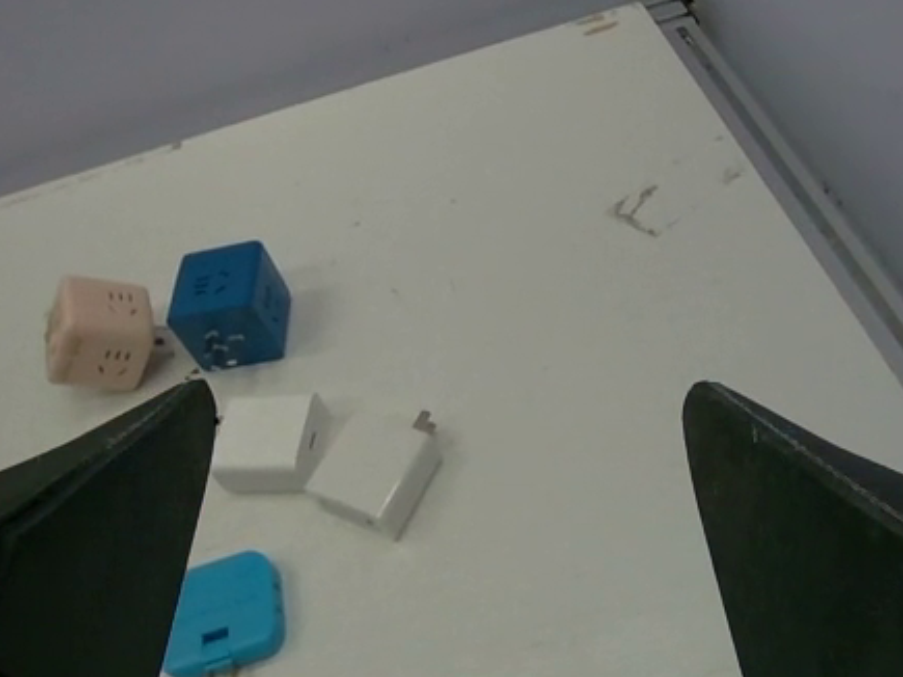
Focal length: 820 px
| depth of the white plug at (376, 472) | 44.4 centimetres |
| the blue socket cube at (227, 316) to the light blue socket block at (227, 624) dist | 18.8 centimetres |
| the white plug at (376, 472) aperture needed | 5.7 centimetres |
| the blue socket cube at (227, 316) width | 8.1 centimetres |
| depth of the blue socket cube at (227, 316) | 51.9 centimetres |
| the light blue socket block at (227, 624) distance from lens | 41.9 centimetres |
